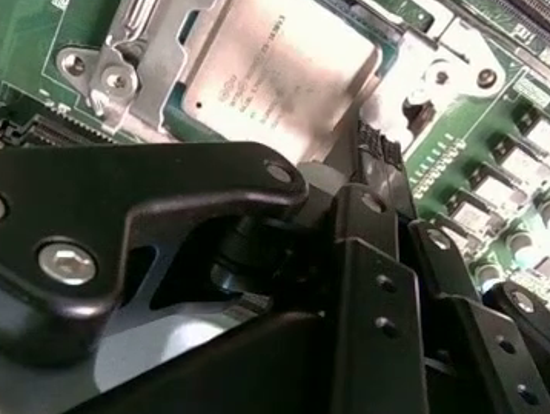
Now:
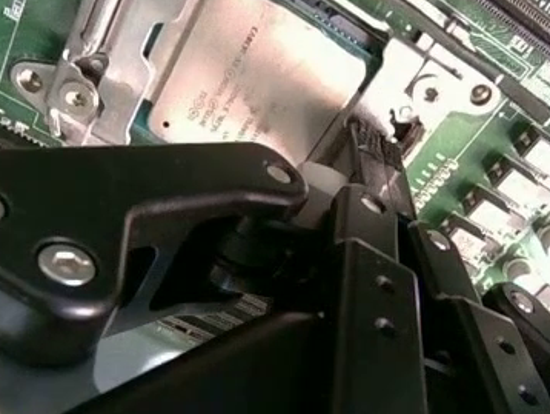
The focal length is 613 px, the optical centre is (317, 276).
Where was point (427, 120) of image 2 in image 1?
[438, 102]
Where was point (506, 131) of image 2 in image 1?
[509, 112]
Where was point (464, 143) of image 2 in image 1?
[471, 124]
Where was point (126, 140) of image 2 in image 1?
[160, 121]
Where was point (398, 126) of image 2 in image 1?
[410, 109]
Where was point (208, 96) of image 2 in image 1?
[238, 79]
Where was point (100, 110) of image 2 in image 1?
[138, 91]
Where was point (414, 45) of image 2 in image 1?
[425, 33]
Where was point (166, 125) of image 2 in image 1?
[199, 105]
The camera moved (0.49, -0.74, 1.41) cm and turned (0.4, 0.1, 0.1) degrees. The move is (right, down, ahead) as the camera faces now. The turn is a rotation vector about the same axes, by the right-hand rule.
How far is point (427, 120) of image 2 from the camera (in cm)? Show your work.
Same point in image 1: (438, 102)
Lens distortion: small
Without the rotation = (438, 102) rotated by (-0.4, -0.1, -0.1) degrees = (436, 106)
Parallax in y = 106 - 120 = -14 px
Pixels from centre = 106 - 276 = -170 px
Depth = (focal length * move down - pixels from centre * move ahead) / parallax = (613 * (-0.74) - (-170) * 1.41) / (-14) = (-453.62 - (-239.7)) / (-14) = -213.92 / (-14) = 15.3 cm
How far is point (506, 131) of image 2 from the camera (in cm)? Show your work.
Same point in image 1: (509, 112)
Lens distortion: small
Without the rotation = (509, 112) rotated by (-0.4, -0.1, -0.1) degrees = (507, 116)
Parallax in y = 116 - 131 = -15 px
Pixels from centre = 116 - 276 = -160 px
Depth = (focal length * move down - pixels from centre * move ahead) / parallax = (613 * (-0.74) - (-160) * 1.41) / (-15) = (-453.62 - (-225.6)) / (-15) = -228.02 / (-15) = 15.2 cm
